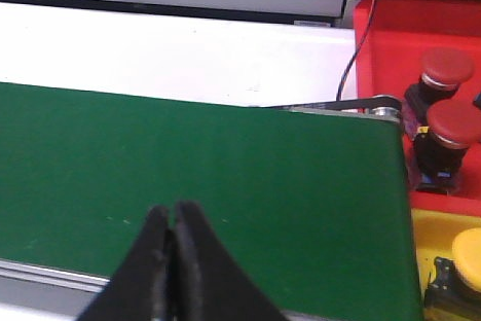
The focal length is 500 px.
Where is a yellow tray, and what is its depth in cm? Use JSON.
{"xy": [439, 229], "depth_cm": 35.5}
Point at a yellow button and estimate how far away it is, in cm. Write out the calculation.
Location: (472, 272)
Edges: (475, 227), (475, 290)
Size in pixels = 290 - 227 = 63 px
Real size ≈ 3.5 cm
Depth = focal length · real size / size in pixels = 500 · 3.5 / 63 = 27.8 cm
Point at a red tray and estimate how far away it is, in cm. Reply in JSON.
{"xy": [449, 25], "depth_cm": 50.7}
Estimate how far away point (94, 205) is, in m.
0.333
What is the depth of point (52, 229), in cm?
32.3
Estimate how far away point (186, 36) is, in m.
0.554
